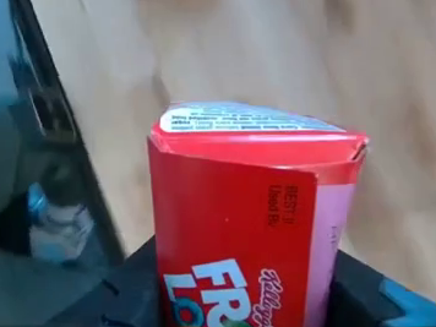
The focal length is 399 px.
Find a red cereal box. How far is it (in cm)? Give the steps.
Location: (254, 253)
Edges: (157, 250), (337, 250)
Apparent size = 337 - 157 = 180 px
Real size ≈ 3.2 cm
Depth = focal length * real size / apparent size = 399 * 3.2 / 180 = 7.1 cm
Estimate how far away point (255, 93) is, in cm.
32.9
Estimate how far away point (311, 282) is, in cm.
6.9
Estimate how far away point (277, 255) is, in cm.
6.7
